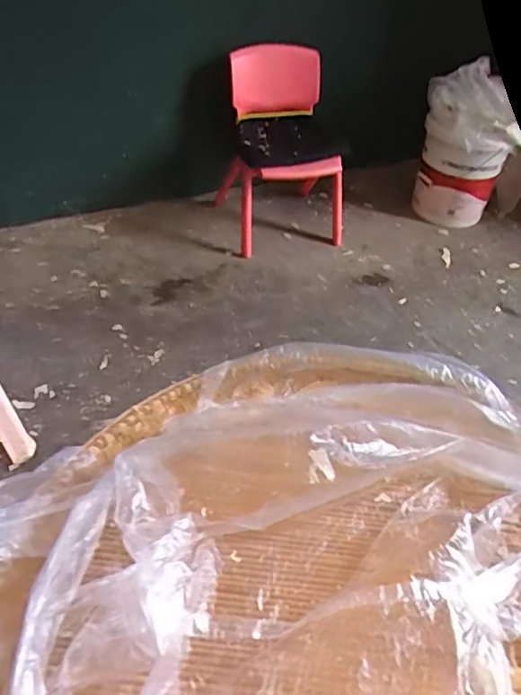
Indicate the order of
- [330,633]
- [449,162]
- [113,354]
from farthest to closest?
[449,162] → [113,354] → [330,633]

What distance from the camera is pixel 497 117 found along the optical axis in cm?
157.3

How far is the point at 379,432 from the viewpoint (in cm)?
68.4

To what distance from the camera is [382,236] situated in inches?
69.45

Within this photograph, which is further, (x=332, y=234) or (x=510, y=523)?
(x=332, y=234)

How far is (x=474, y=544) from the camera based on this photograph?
633 millimetres

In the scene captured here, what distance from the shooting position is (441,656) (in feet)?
1.695

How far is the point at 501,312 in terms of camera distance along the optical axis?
5.293 feet

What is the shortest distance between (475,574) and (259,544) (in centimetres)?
23.4

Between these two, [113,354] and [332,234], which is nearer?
[113,354]

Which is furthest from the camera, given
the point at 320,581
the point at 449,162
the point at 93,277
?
the point at 449,162

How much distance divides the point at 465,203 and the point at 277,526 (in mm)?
1488

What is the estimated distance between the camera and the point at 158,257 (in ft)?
5.299

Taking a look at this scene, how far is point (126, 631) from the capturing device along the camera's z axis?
0.534m

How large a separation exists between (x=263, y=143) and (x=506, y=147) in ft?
2.399

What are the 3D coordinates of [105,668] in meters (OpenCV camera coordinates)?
(-0.142, 0.293, 0.510)

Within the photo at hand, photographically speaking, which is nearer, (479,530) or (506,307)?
(479,530)

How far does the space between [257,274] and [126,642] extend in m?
1.191

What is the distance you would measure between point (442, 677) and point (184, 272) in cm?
126.9

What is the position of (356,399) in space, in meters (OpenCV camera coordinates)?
(0.131, 0.071, 0.767)

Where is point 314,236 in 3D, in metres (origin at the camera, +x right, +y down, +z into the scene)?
(0.169, -0.344, 1.731)

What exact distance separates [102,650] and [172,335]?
96.3 centimetres

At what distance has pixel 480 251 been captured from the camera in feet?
5.836
